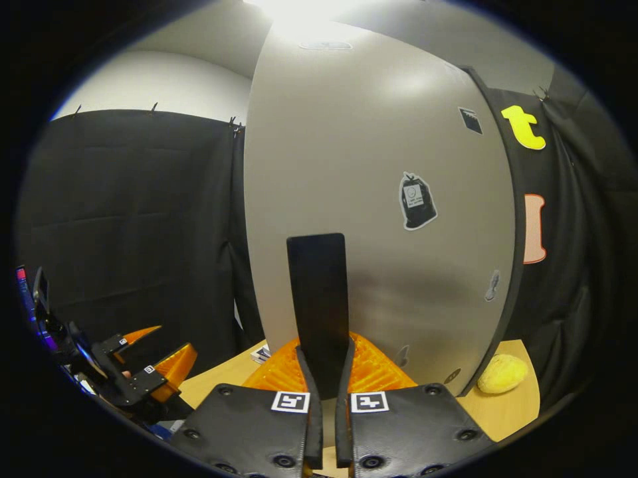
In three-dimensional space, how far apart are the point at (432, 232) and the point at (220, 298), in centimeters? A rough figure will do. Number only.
107

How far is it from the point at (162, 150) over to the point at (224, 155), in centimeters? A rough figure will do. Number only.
35

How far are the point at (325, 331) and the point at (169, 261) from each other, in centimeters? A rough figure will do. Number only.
106

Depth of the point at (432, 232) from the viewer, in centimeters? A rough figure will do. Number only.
15

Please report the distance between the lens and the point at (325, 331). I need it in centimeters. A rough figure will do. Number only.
11

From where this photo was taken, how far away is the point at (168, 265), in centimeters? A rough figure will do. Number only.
86

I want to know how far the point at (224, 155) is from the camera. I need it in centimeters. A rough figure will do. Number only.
92

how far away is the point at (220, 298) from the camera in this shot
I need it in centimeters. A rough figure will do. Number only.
97

